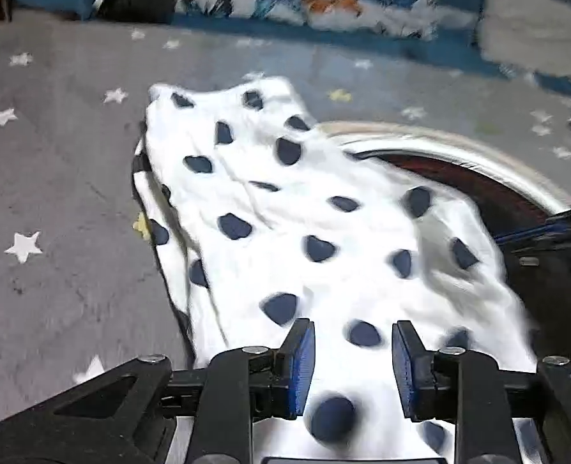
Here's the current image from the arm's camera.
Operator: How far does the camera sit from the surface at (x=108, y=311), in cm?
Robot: I'd estimate 22.3 cm.
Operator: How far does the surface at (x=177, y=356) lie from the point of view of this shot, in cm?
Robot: Approximately 21.2 cm.
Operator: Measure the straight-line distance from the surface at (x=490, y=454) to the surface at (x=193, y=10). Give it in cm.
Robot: Roughly 168.2 cm in a straight line.
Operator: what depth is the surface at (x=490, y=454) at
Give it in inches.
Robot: 2.4 in from the camera.
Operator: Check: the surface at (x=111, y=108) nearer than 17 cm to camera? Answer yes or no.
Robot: No
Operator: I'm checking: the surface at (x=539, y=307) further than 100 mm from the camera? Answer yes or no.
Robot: Yes
